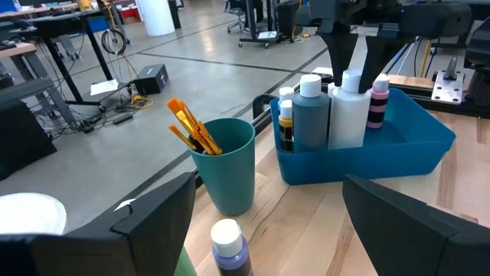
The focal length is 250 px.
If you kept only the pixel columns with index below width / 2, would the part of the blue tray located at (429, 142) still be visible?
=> no
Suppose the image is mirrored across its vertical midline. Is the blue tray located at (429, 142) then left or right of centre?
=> left
